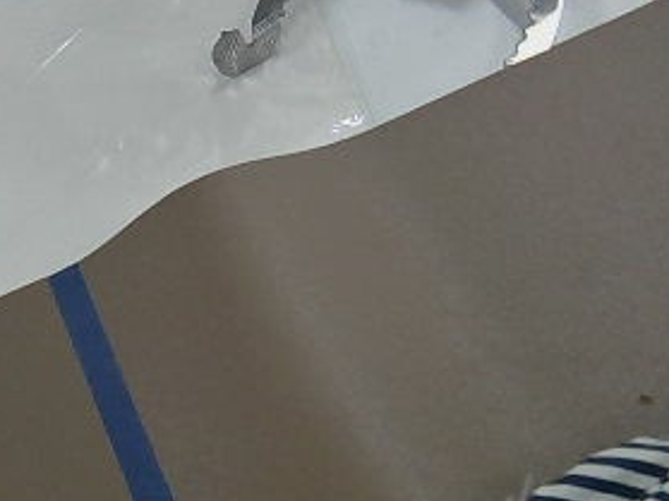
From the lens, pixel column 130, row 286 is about 32.2 cm away.
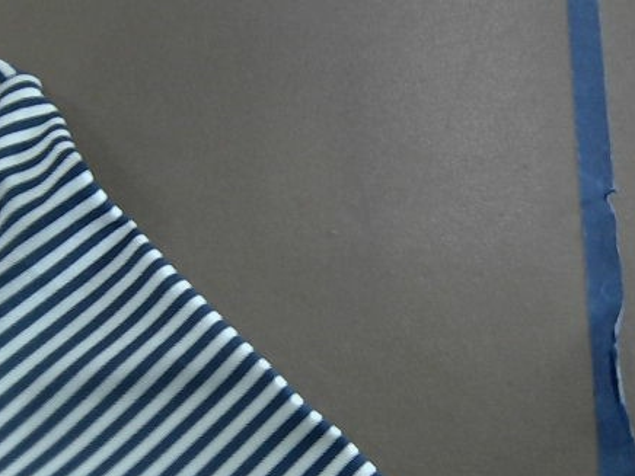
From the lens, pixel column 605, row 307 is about 18.0 cm away.
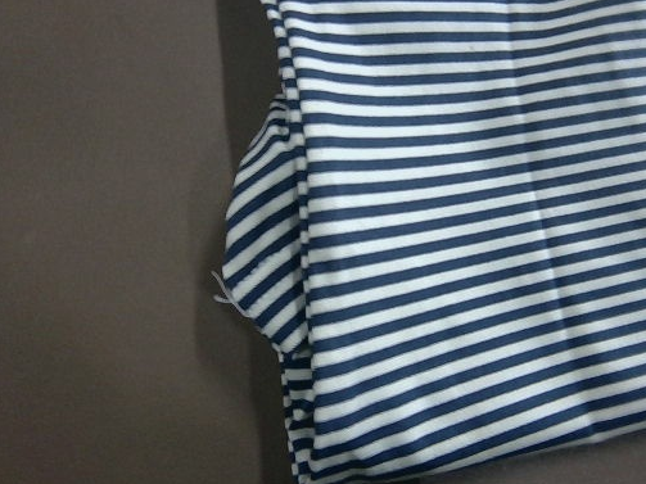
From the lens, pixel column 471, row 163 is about 18.6 cm away.
